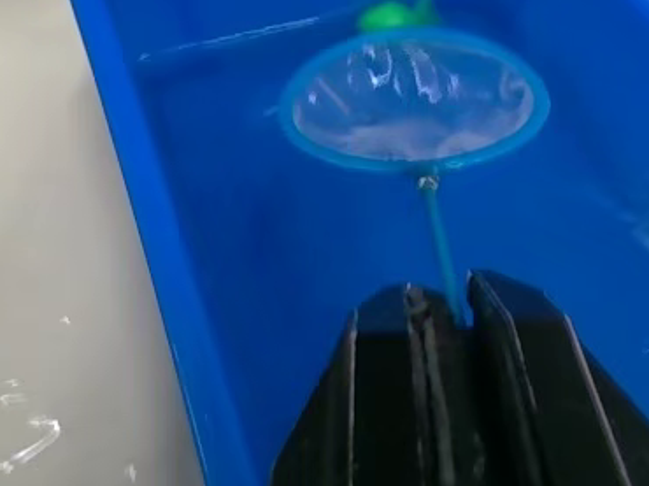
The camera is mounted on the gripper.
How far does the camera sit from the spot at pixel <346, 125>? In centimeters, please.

19.9 centimeters from the camera.

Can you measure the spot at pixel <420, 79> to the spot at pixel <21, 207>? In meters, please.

About 0.180 meters, straight-line.

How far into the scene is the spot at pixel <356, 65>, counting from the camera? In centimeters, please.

The spot at pixel <356, 65> sits about 21.1 centimeters away.

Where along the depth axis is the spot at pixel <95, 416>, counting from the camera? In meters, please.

I'd estimate 0.251 meters.

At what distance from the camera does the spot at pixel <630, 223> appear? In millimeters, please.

The camera is 267 millimeters from the spot at pixel <630, 223>.

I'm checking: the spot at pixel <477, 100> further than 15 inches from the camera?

no

